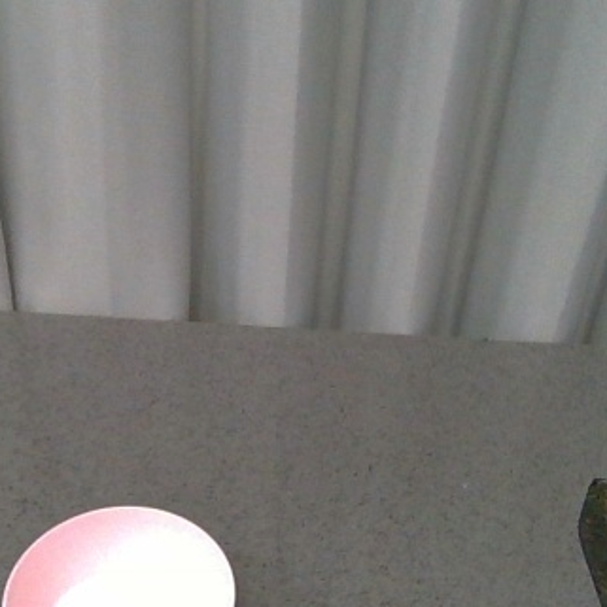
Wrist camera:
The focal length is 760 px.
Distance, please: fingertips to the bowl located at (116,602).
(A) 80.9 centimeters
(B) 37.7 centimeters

B

